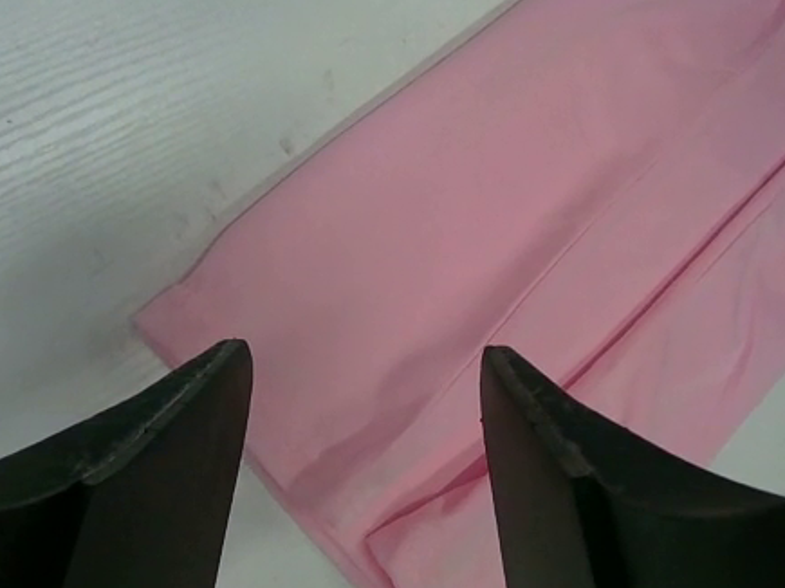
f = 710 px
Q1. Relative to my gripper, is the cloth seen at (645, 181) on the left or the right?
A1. Right

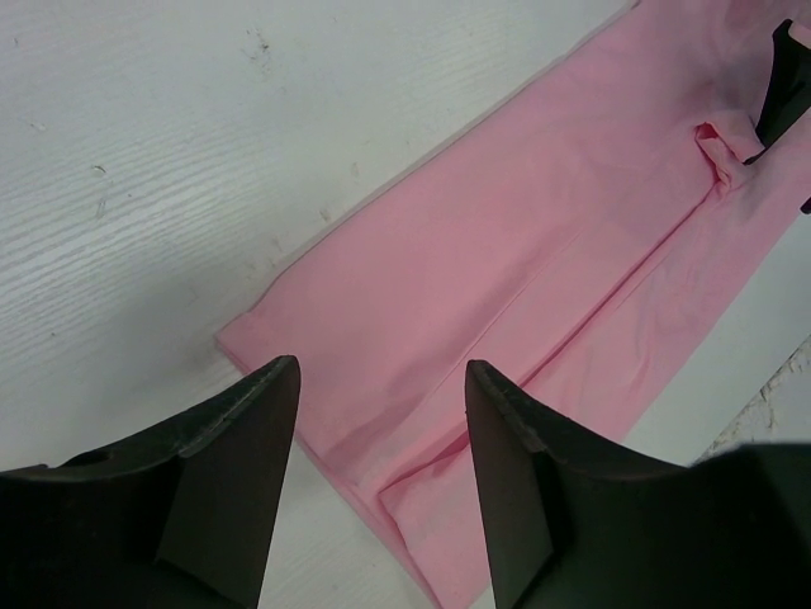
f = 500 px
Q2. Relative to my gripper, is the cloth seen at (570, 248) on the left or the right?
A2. Right

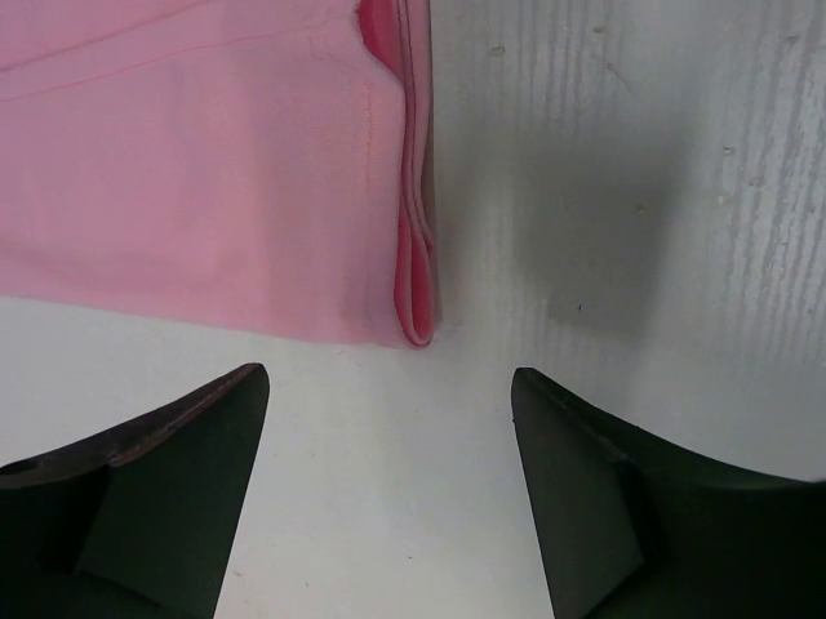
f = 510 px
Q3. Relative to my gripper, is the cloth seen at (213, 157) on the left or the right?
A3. Left

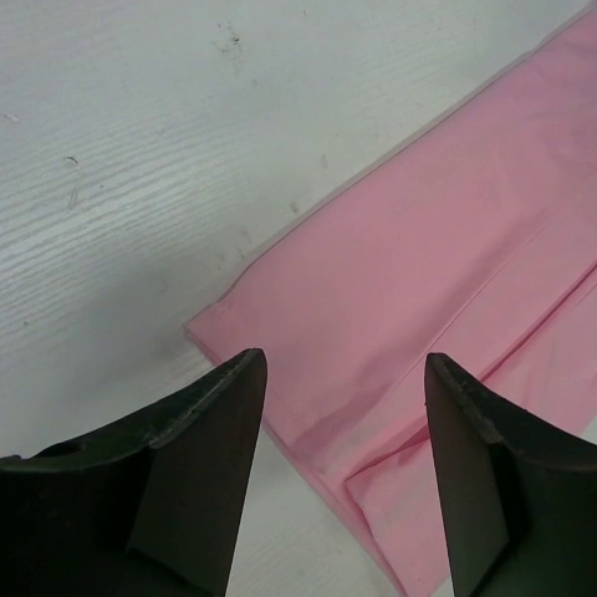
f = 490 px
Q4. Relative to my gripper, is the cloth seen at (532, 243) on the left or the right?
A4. Right

